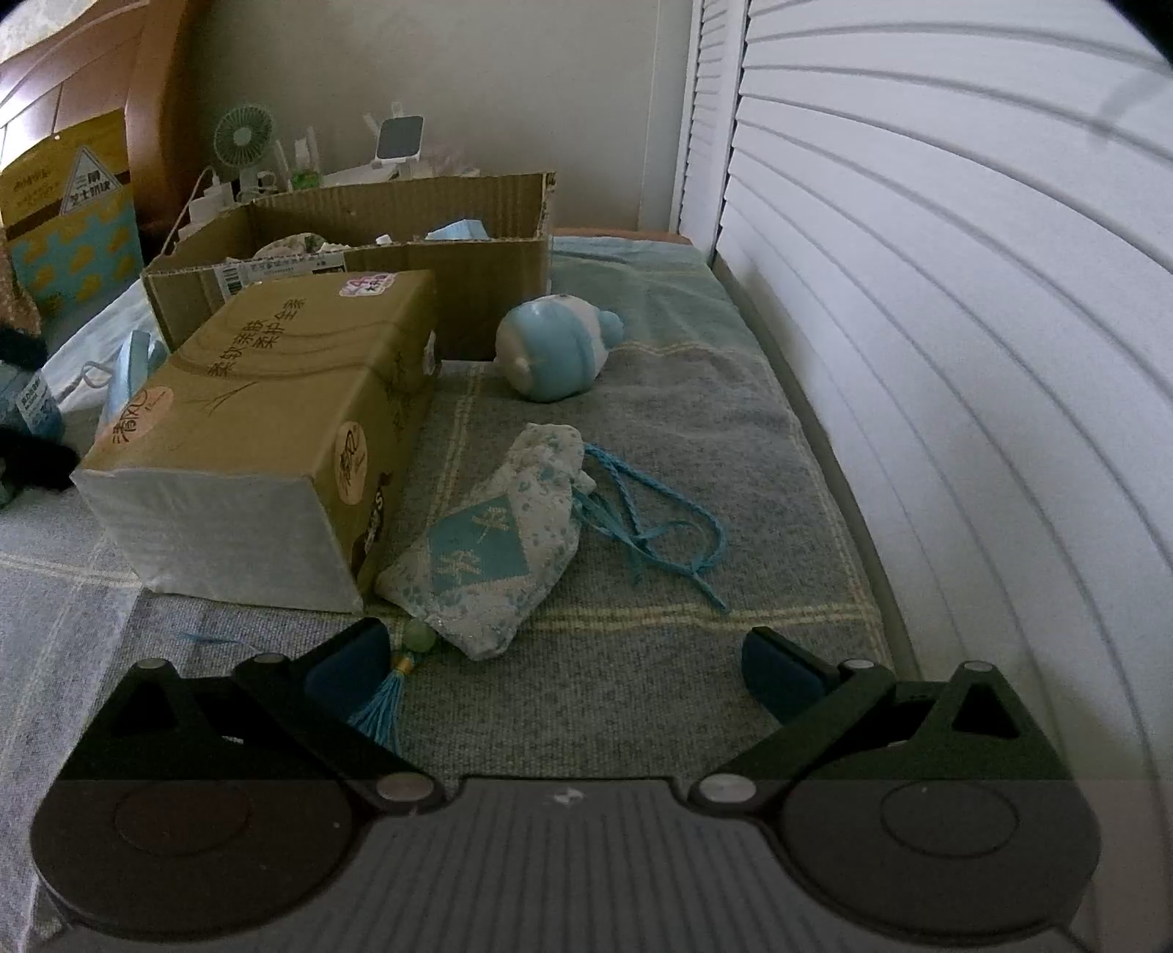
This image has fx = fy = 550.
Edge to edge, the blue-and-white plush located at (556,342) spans 0.045 m.
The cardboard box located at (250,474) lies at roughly 0.117 m from the camera.
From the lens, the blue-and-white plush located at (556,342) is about 0.209 m away.
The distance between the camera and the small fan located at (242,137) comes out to 0.551 m.
